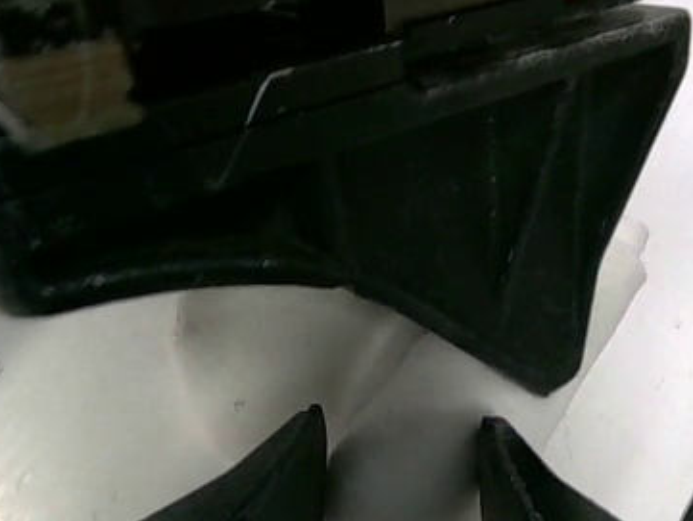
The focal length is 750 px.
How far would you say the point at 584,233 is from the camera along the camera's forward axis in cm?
13.2

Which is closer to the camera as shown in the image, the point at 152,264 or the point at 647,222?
the point at 152,264

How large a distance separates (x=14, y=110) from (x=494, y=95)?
0.06 m

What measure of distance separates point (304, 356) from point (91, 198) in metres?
0.10

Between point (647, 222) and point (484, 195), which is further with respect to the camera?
point (647, 222)

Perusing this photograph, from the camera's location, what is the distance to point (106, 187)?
0.07 meters

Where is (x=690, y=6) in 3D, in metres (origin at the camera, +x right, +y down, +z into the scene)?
(0.112, -0.083, 0.242)

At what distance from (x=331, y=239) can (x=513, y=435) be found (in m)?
0.05

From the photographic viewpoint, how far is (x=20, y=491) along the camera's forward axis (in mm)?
154

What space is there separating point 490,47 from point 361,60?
0.02 meters

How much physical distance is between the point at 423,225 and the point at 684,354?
13.1cm

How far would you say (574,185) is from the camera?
0.12 m

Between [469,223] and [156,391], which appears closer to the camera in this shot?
[469,223]

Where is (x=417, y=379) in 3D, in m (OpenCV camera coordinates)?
(0.015, 0.024, 0.152)

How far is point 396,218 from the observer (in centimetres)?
10.5

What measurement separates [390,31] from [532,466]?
0.06 meters

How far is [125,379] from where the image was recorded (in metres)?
0.17

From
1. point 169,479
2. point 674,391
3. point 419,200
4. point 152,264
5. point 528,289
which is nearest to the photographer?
point 152,264

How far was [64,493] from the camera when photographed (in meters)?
0.16

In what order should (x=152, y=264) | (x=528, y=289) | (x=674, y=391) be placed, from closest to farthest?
(x=152, y=264)
(x=528, y=289)
(x=674, y=391)

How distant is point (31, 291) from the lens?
73 mm

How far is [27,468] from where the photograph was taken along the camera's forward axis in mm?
156

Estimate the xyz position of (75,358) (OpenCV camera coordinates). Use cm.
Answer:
(-5.7, 2.1, 16.5)
